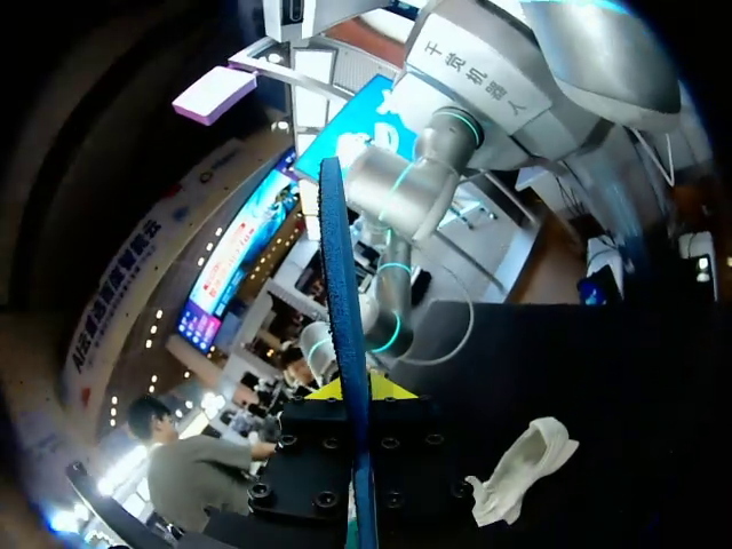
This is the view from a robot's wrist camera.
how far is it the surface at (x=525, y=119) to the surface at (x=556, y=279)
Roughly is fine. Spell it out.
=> one hundred forty-two centimetres
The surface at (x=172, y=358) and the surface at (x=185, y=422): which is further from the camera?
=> the surface at (x=172, y=358)
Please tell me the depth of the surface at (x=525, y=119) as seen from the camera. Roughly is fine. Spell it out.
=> twenty-five centimetres
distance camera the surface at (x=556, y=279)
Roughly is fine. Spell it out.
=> one hundred twenty-two centimetres
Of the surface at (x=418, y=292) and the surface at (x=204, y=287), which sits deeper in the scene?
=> the surface at (x=204, y=287)
